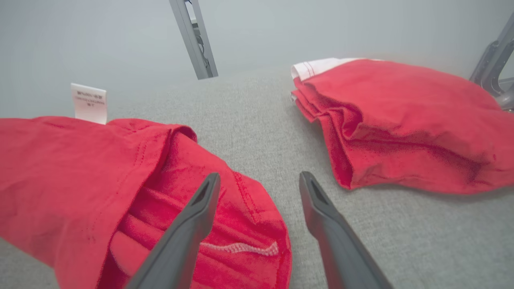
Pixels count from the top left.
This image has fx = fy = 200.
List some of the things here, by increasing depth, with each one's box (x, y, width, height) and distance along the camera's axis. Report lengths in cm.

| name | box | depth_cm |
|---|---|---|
| red cloth garment | [292, 59, 222, 135] | 11.4 |
| red cloth garment | [0, 117, 292, 172] | 12.1 |

